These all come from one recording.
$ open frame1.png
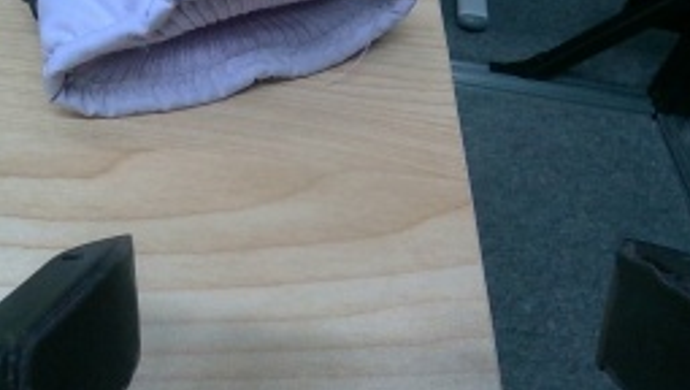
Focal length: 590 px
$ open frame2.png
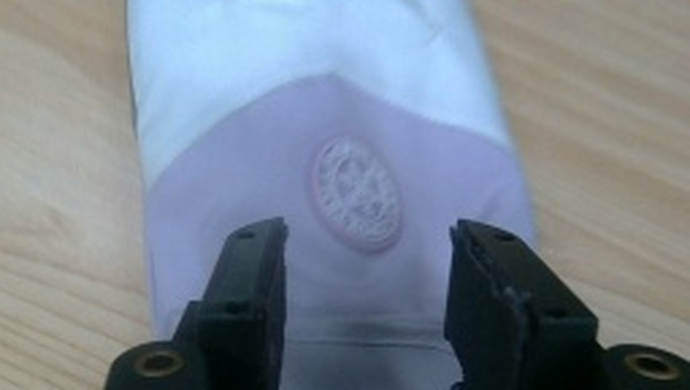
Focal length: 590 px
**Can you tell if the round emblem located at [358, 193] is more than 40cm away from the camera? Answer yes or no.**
no

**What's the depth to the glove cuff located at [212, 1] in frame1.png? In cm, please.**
It's roughly 15.9cm from the lens.

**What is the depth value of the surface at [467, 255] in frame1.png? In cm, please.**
15.2cm or so.

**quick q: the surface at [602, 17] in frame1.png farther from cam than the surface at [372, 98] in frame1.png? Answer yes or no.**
yes

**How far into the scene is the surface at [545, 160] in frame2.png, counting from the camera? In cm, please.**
20.3cm.

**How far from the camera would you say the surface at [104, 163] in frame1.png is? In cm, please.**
The depth is 15.5cm.

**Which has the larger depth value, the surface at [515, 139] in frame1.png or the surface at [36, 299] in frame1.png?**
The surface at [515, 139] in frame1.png is further away.

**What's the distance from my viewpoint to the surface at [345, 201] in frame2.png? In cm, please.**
It's about 14.2cm away.

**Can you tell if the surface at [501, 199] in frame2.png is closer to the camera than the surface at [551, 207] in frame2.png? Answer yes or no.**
yes

